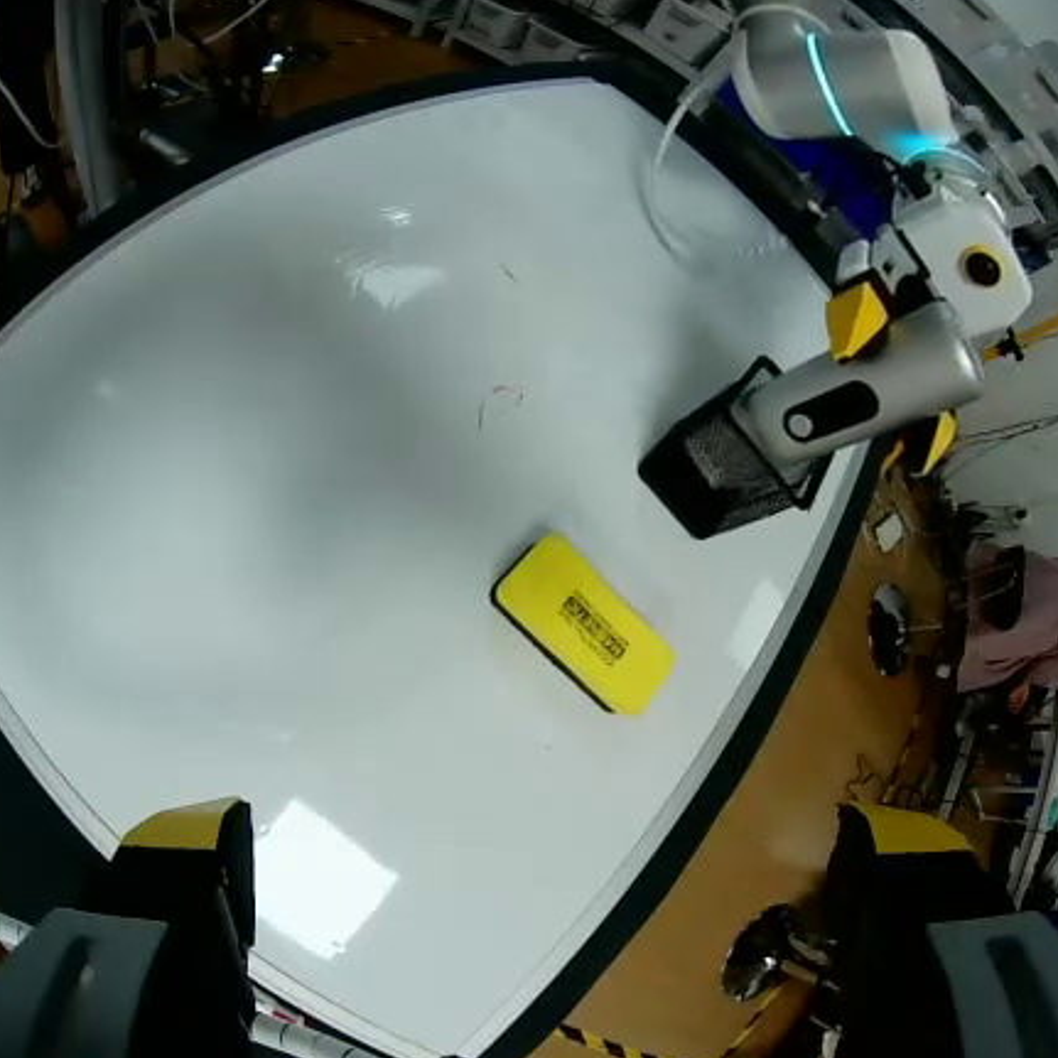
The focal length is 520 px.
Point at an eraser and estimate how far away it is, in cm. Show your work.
Position in the image: (587, 629)
Edge pixels: (517, 557), (656, 696)
Span in pixels = sqrt((656 - 517)^2 + (696 - 557)^2) = 197 px
Real span ≈ 11.4 cm
Depth = focal length * real span / span in pixels = 520 * 11.4 / 197 = 30.1 cm
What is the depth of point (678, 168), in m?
0.45
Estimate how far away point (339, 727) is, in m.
0.25
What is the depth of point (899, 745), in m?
1.69
